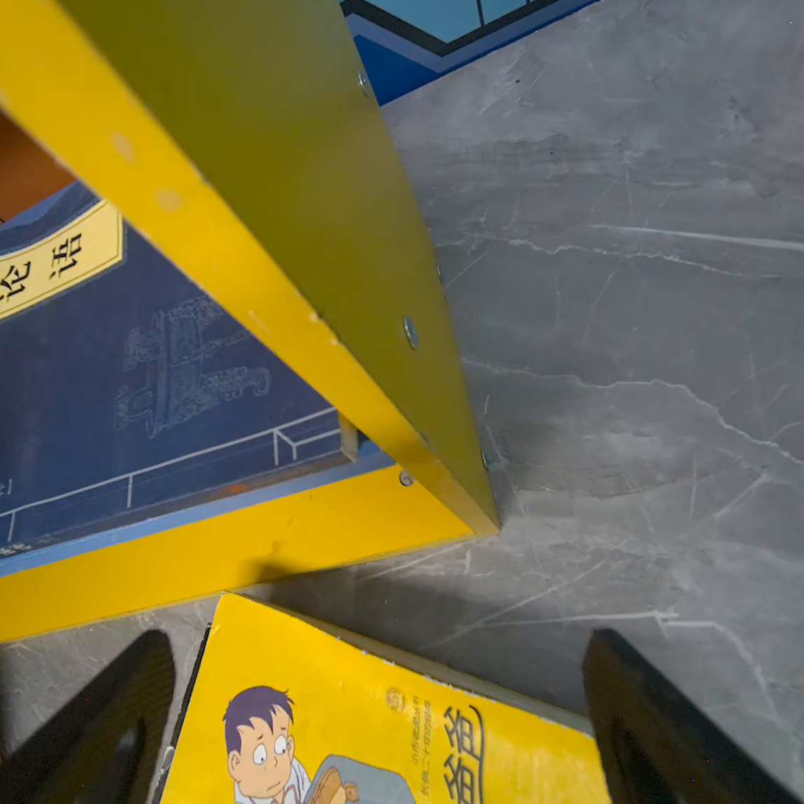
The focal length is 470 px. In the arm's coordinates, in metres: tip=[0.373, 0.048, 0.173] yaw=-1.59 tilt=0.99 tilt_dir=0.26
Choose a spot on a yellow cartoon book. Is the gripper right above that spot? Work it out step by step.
Yellow cartoon book: at (329, 724)
Spot straight below the gripper: (498, 645)
Error right in the picture ≈ -0.073 m
Error up in the picture ≈ -0.029 m
Picture right, in the arm's axes = (cos(yaw), sin(yaw)) = (cos(-1.59), sin(-1.59)) = (-0.019, -1.000)
Picture up, in the arm's axes = (-sin(yaw), cos(yaw)) = (1.000, -0.019)
Move = error right × picture right + error up × picture up = -0.073 × (-0.019, -1.000) + (-0.029) × (1.000, -0.019) = (-0.028, 0.074) m
Target = tip + move = (0.373, 0.048) + (-0.028, 0.074) = (0.345, 0.122) m
Length of the move = √((-0.028)² + 0.074²) = 0.079 m
Lined up (within 0.02 m)? 0.079 ≥ 0.02, so no
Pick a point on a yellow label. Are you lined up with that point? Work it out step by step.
Yellow label: at (8, 283)
Spot straight below the gripper: (498, 645)
Error right in the picture ≈ -0.155 m
Error up in the picture ≈ 0.125 m
Picture right, in the arm's axes = (cos(yaw), sin(yaw)) = (cos(-1.59), sin(-1.59)) = (-0.019, -1.000)
Picture up, in the arm's axes = (-sin(yaw), cos(yaw)) = (1.000, -0.019)
Move = error right × picture right + error up × picture up = -0.155 × (-0.019, -1.000) + 0.125 × (1.000, -0.019) = (0.128, 0.153) m
Target = tip + move = (0.373, 0.048) + (0.128, 0.153) = (0.501, 0.201) m
Length of the move = √(0.128² + 0.153²) = 0.199 m
Lined up (within 0.02 m)? 0.199 ≥ 0.02, so no
